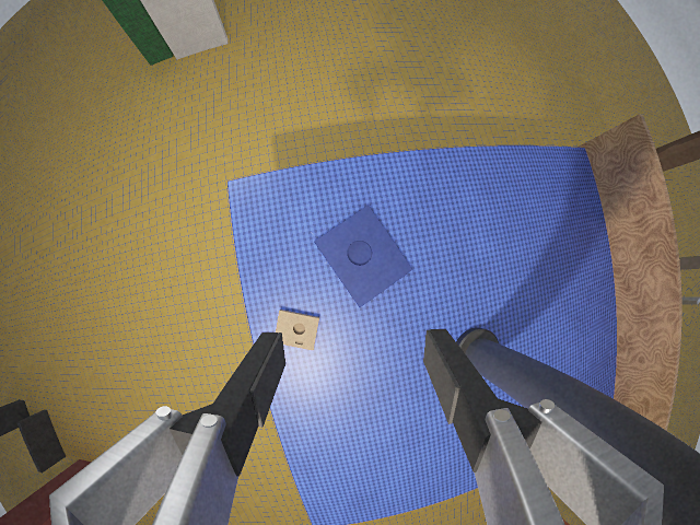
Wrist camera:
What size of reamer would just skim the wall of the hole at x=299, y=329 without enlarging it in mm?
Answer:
19
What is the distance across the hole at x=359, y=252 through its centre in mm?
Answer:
40
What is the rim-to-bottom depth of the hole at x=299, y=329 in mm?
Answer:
9
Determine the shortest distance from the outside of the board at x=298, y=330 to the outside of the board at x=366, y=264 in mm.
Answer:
61
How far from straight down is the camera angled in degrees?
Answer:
6
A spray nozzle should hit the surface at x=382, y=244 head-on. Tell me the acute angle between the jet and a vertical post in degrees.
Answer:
0
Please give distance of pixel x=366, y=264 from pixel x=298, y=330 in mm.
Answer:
152
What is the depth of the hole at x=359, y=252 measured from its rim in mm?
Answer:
7
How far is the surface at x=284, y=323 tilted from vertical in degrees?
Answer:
90
